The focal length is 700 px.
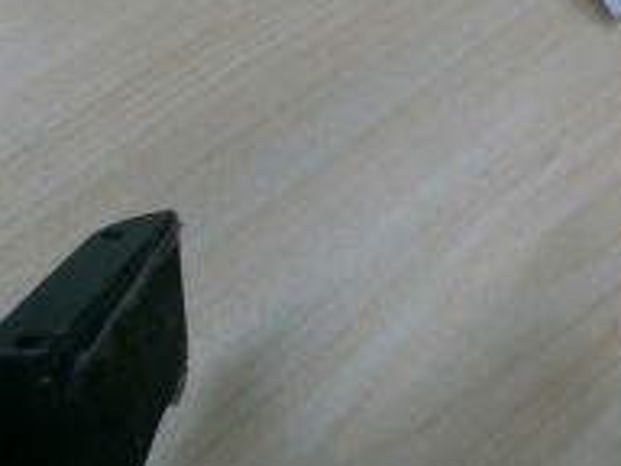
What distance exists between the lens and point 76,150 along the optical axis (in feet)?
0.464

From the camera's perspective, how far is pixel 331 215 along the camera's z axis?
0.132 metres

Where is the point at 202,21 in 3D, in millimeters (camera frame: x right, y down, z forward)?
(-23, -47, 155)

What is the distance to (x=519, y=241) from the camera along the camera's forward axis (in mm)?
127

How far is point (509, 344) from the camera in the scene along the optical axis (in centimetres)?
11.9

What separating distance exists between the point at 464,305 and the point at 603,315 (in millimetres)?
24

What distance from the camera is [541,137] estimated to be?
136 mm

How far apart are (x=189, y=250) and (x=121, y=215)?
0.015 meters

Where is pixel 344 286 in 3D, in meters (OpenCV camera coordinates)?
(0.006, 0.009, 0.125)

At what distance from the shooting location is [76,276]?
0.079m

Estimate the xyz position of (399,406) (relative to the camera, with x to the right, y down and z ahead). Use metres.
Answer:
(0.015, 0.028, 0.115)

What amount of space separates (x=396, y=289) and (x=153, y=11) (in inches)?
3.31

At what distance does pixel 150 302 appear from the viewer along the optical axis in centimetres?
8.3

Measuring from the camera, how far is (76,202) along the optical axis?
136 millimetres

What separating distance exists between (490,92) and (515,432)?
0.068m

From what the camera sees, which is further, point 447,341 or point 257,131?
point 257,131

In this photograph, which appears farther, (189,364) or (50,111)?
(50,111)

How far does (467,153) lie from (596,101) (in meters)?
0.031

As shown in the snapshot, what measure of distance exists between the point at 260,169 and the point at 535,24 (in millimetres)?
69

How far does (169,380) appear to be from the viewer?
0.091m
